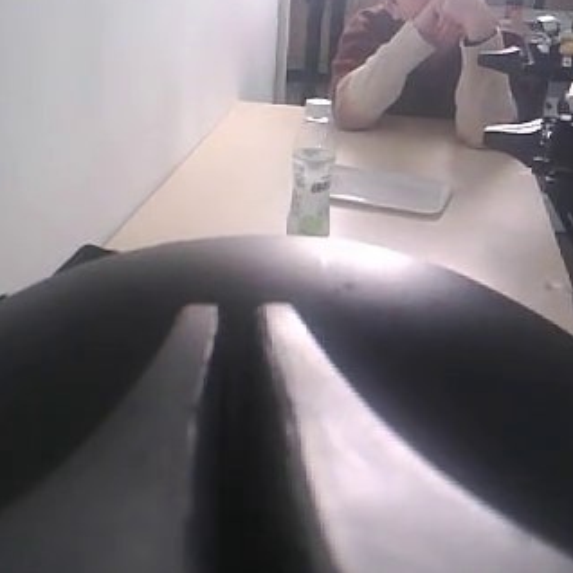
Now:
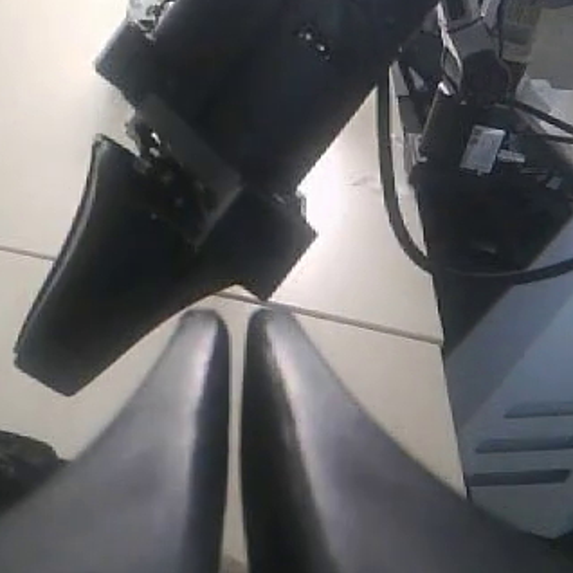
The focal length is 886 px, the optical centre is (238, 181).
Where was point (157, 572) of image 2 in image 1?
on the gripper
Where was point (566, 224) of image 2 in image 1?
out of view
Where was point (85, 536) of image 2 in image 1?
on the gripper
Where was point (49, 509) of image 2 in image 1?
on the gripper
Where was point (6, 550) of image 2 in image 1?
on the gripper
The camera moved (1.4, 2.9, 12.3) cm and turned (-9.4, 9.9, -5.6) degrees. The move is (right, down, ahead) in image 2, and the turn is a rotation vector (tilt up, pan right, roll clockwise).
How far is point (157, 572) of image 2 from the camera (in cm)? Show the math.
Same point in image 1: it moves with the camera, so can't triangulate
Depth by eye ≈ 5.7 cm
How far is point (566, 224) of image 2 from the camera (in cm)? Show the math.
Same point in image 1: out of view, so can't triangulate
Depth by eye ≈ 121.7 cm
